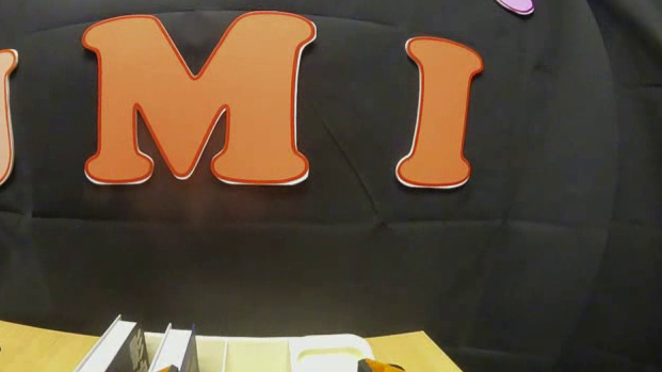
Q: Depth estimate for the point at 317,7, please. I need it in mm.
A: 479
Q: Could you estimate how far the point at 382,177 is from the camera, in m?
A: 0.558
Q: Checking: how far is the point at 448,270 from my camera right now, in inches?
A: 25.2
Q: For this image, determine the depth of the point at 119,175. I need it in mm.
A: 456
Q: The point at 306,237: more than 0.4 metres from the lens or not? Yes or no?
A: yes
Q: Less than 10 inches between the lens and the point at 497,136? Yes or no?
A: no
